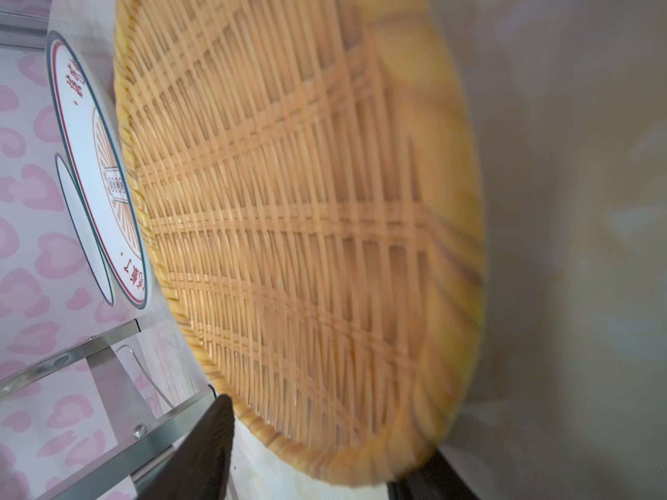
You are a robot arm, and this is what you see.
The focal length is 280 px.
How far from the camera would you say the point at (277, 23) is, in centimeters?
6.5 cm.

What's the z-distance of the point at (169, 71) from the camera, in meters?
0.098 m.

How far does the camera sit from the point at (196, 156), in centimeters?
10.6 cm.

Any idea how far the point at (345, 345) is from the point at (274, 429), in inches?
2.6 in.

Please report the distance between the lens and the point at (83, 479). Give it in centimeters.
16.4 cm.

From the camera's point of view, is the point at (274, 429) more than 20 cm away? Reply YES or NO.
NO.

